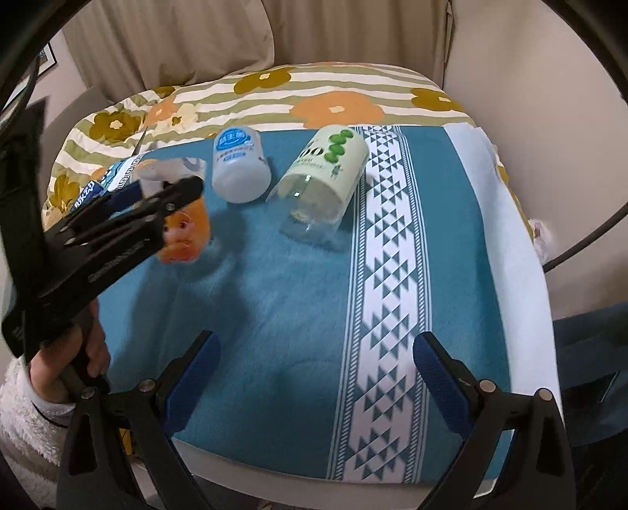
Operator: Compute the depth difference, the spot at pixel (395,85) minus the spot at pixel (439,292). Measure in mm.
Robot: 524 millimetres
Operator: Is it the spot at pixel (282,188) or the spot at pixel (442,176) that's closer to the camera?
Robot: the spot at pixel (282,188)
Operator: Estimate how far from the lens the orange cup at pixel (188,232) is. Measure in mm.
Robot: 178 millimetres
Operator: I'm wondering how far the spot at pixel (282,188) is from the orange cup at pixel (188,232). Measure in mm.
Robot: 86 millimetres
Operator: distance camera the spot at pixel (484,343)
Measure in mm.
Robot: 157 millimetres
Operator: Is the spot at pixel (235,210) less than 400 millimetres away from where the picture was taken? Reply YES or NO.
Robot: YES
Operator: What's the distance from my viewpoint to the spot at pixel (216,260), in mm?
Robot: 221 millimetres
Operator: What is the direct line distance between the spot at pixel (442,176) and the spot at pixel (216,260), in mm?
Robot: 268 millimetres
